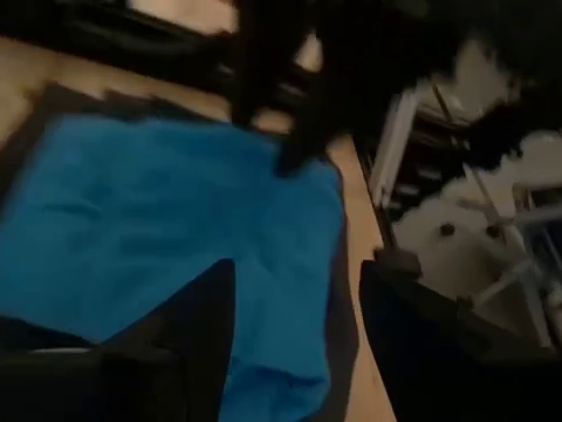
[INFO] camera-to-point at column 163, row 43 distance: 15 inches
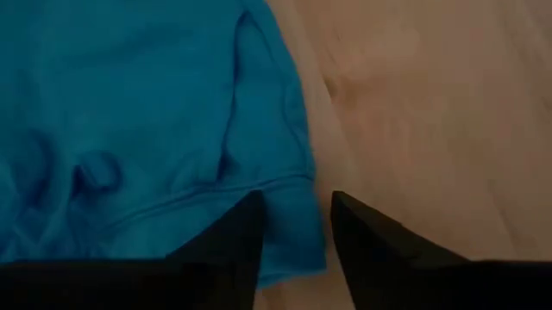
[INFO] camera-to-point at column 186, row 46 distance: 5 inches
